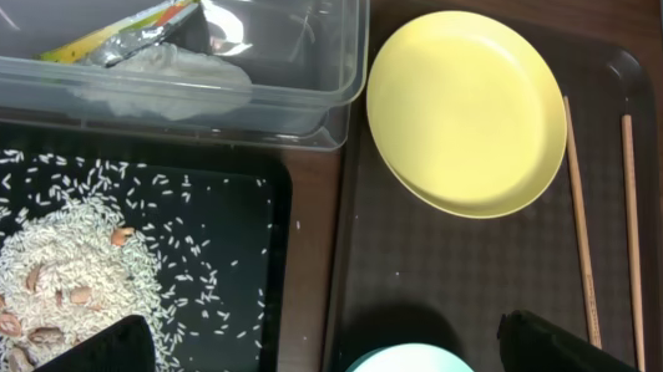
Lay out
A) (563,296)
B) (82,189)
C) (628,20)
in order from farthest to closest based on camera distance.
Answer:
(628,20), (563,296), (82,189)

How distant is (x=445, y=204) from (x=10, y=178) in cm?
33.2

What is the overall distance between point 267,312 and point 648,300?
0.341m

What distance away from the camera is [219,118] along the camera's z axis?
0.299m

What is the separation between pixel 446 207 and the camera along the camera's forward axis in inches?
13.31

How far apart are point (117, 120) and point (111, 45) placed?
55 mm

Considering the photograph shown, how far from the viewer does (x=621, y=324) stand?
0.361 m

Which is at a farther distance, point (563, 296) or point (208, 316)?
point (563, 296)

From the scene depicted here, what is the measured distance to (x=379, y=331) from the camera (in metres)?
0.317

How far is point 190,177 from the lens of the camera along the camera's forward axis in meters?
0.310

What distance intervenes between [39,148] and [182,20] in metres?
0.141

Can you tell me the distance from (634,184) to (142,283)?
1.456ft

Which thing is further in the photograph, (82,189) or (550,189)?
(550,189)

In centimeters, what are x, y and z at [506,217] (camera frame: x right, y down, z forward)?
(15.4, 2.8, 35.8)

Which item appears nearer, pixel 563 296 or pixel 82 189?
pixel 82 189

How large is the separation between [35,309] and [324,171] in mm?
229

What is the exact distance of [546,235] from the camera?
1.189ft

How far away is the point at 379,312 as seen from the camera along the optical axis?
32.0cm

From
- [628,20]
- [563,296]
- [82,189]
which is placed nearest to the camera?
[82,189]

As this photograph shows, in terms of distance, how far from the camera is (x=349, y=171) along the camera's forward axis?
13.19 inches

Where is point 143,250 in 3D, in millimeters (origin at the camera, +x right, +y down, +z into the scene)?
(-138, 48, 293)

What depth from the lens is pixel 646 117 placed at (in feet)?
1.328

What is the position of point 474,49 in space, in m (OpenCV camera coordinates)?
(0.132, -0.127, 0.378)
